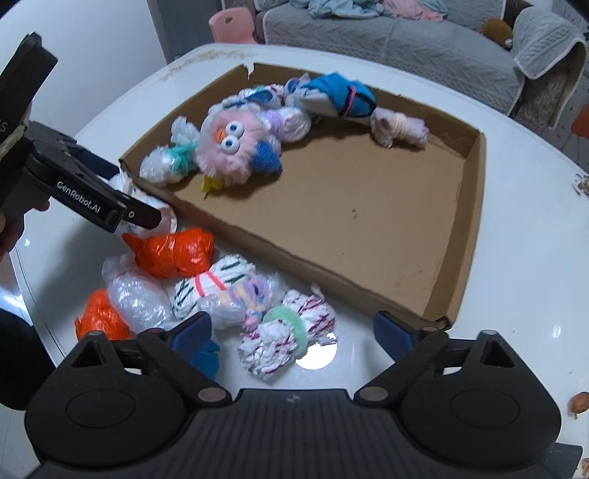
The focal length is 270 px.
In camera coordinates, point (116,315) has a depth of 16 centimeters.
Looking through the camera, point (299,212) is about 22 centimeters away.
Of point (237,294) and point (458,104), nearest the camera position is point (237,294).
